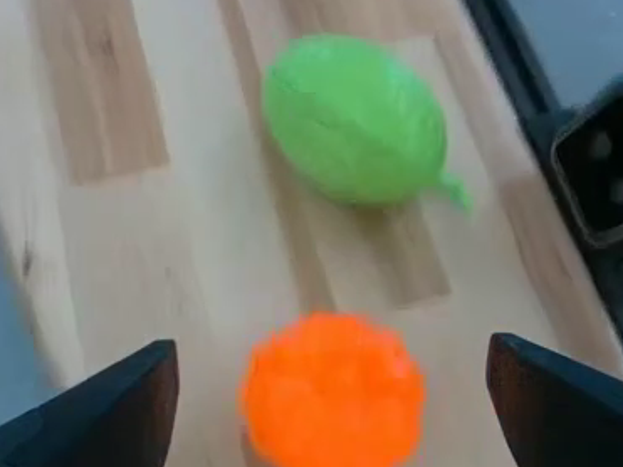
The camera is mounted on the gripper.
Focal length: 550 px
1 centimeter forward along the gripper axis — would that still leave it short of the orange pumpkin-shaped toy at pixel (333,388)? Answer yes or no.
yes
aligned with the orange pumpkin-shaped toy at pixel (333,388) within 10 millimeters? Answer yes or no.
no
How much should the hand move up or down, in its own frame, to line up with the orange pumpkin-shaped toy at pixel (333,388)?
down: 26 millimeters
